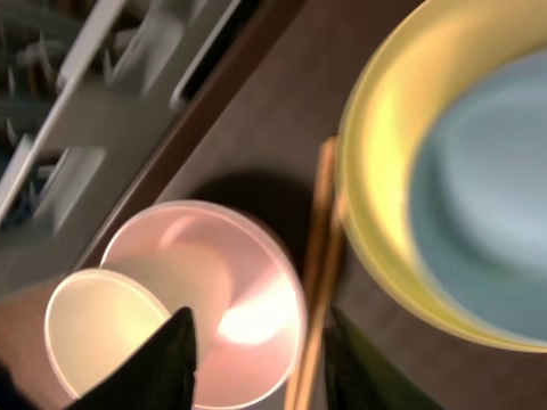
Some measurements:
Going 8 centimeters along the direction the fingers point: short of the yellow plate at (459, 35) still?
Yep

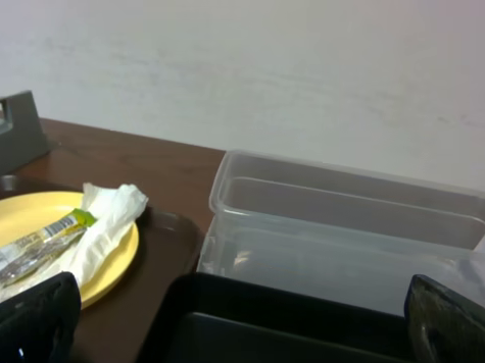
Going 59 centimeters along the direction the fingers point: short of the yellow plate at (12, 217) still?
Nope

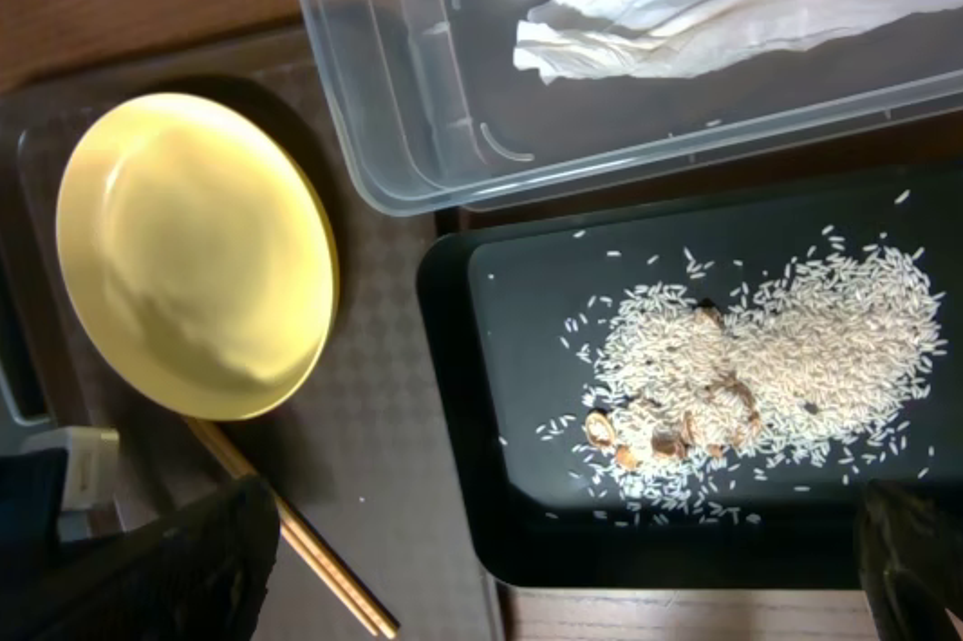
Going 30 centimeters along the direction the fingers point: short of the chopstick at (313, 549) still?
Nope

